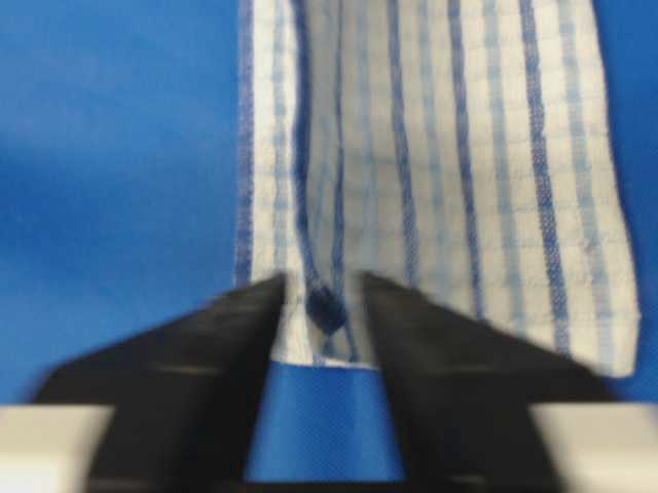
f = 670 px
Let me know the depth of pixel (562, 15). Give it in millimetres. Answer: Approximately 246mm
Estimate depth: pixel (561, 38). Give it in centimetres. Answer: Approximately 24.4cm
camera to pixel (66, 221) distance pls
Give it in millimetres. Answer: Approximately 263mm
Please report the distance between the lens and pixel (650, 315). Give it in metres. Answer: Approximately 0.223m
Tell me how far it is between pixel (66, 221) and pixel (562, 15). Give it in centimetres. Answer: Approximately 20.5cm
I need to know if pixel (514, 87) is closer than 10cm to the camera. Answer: No
